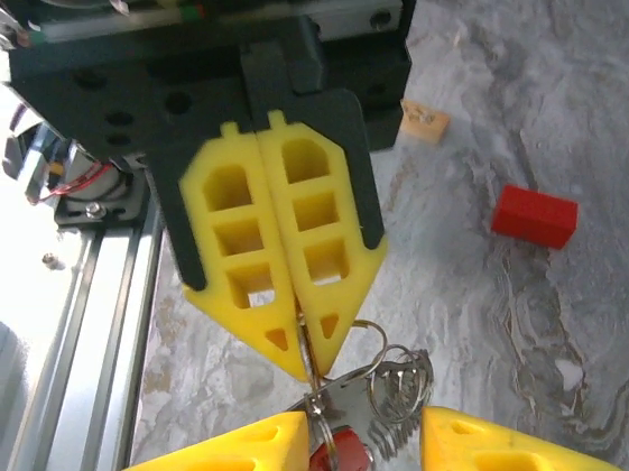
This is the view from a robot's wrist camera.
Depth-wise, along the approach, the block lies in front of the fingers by 256mm.
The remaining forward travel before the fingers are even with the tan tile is 373mm.
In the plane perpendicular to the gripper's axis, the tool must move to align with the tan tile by 61mm right and 18mm up.
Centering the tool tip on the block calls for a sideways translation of 136mm right.
